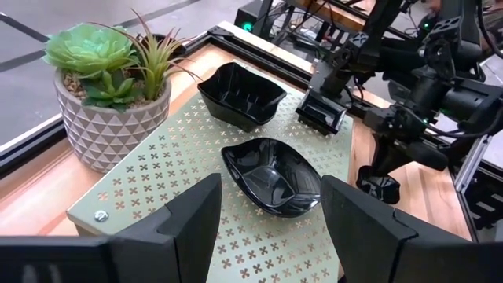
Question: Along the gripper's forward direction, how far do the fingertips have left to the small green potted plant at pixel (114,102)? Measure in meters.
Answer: Roughly 0.185 m.

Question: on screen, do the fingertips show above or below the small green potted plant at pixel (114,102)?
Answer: The fingertips appear below the small green potted plant at pixel (114,102) in the photo.

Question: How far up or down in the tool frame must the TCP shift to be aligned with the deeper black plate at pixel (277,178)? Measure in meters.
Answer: Move the gripper 0.058 m down.

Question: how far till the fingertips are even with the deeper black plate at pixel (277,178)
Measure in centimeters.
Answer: About 11.9 cm.

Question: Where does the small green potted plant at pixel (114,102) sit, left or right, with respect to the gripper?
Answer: From what I can see, left.

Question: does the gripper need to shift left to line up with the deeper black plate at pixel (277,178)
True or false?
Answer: false

